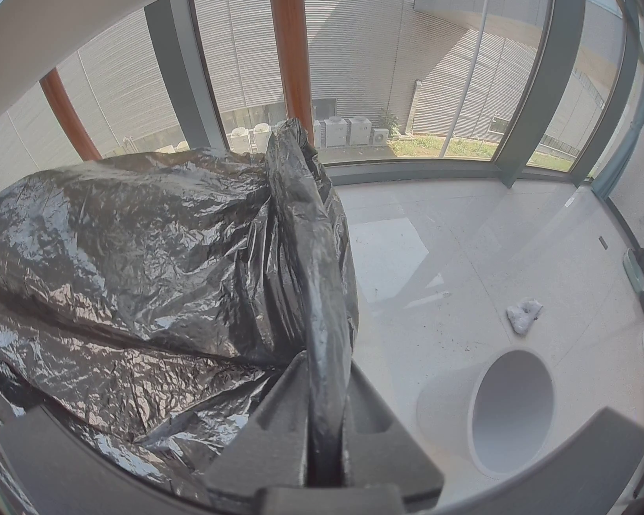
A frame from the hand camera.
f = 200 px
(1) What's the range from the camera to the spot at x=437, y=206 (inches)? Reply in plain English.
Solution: From the lens, the spot at x=437, y=206 is about 30.6in away.
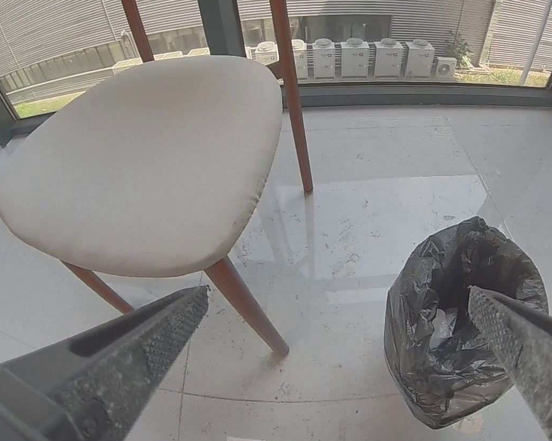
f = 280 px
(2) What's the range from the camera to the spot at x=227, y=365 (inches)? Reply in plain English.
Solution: From the lens, the spot at x=227, y=365 is about 22.1in away.
